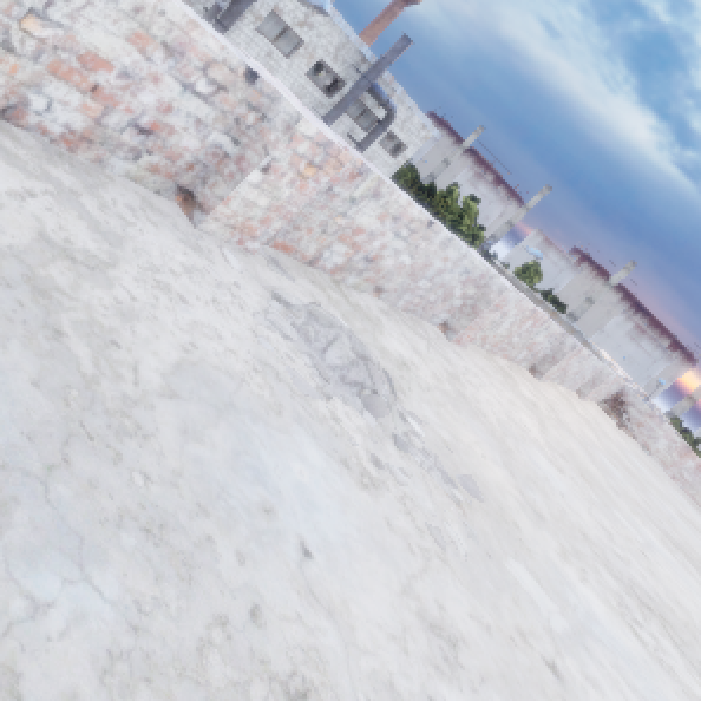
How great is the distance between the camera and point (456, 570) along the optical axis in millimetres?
3323

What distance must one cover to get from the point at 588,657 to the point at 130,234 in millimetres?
2849

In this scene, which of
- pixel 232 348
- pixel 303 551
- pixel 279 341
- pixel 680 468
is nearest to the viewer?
pixel 303 551

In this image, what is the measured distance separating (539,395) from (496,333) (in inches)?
62.3

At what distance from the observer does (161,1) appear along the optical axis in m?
2.78

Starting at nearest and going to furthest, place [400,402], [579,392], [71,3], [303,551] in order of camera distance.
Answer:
[303,551] → [71,3] → [400,402] → [579,392]

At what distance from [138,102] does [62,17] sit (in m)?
0.60

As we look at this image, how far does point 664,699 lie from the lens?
4.44 m

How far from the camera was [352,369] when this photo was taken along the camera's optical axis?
155 inches

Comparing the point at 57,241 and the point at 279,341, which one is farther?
the point at 279,341

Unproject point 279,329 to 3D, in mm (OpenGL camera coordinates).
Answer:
(-352, 120, -3647)

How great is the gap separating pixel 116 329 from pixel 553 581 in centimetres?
296

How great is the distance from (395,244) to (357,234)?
573mm

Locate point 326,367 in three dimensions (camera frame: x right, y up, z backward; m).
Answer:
(-0.13, -0.06, -3.86)

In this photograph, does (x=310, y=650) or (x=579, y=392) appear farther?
(x=579, y=392)

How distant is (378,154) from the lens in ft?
139

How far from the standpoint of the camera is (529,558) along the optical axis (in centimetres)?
435

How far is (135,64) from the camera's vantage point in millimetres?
2958

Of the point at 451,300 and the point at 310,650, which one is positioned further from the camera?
the point at 451,300

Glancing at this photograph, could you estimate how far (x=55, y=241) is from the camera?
95.8 inches

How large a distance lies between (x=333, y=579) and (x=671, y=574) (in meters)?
6.41

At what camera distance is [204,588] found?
6.10 ft

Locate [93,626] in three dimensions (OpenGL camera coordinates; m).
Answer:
(-0.50, -0.51, -1.50)
